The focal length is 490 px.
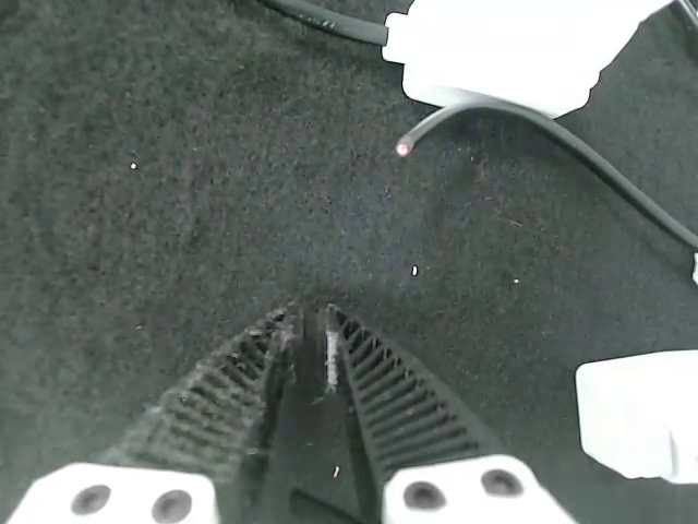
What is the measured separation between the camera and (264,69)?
0.495 ft

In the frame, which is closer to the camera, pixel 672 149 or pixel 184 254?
pixel 184 254

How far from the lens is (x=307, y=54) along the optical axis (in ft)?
0.505

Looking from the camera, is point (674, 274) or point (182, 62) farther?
point (674, 274)

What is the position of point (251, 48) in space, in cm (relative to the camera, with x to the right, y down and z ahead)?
(-3.2, -6.5, 15.0)

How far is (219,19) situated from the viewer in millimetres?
148

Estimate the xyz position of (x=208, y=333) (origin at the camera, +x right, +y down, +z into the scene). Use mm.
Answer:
(-44, 21, 145)

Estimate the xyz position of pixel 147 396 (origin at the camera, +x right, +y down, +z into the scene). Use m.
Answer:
(-0.060, 0.038, 0.140)

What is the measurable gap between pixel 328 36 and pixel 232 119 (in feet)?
0.134

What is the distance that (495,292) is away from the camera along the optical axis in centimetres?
16.7

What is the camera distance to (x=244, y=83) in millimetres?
149

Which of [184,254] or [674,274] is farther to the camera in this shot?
[674,274]

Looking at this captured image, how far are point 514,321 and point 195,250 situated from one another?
4.19 inches

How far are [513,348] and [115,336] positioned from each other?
0.409 feet

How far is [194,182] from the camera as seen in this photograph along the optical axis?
0.145 meters

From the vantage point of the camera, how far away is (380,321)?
15.7 cm

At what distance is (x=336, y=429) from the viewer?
144 mm

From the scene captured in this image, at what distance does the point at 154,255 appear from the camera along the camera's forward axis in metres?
0.142

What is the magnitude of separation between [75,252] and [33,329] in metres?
0.023

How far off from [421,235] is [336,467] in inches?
2.99

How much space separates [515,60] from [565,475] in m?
0.138
